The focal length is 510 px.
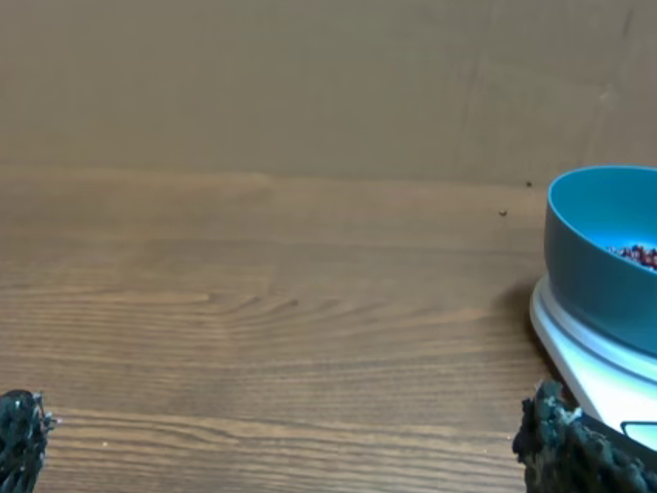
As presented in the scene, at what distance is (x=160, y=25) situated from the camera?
0.525 m

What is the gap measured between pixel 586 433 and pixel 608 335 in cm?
27.2

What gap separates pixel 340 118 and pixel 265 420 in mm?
385

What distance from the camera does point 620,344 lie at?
317 millimetres

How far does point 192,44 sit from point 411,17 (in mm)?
235

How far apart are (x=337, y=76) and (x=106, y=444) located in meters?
0.435

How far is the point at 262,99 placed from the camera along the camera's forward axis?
0.570 meters

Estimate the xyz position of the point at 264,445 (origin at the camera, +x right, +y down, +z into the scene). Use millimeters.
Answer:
(-36, 112, 281)

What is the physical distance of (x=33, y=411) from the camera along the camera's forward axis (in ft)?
0.295

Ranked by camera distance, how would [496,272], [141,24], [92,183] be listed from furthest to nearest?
[92,183]
[141,24]
[496,272]

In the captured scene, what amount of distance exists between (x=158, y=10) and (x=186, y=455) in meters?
0.452

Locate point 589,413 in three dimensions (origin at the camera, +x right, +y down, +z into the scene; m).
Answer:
(0.150, 0.096, 0.302)

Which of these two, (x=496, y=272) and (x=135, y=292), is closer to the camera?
(x=135, y=292)

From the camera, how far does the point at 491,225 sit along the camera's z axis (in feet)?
1.724

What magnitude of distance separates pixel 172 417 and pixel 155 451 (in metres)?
0.024

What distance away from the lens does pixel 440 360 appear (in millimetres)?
351

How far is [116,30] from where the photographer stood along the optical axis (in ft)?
1.726

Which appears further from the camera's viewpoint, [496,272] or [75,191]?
[75,191]

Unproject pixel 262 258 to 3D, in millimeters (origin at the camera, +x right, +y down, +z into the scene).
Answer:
(-59, 10, 447)

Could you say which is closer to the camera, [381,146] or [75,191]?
[75,191]

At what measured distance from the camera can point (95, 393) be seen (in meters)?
0.302

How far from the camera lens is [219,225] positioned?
19.39 inches

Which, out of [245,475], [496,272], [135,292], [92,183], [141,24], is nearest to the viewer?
[245,475]
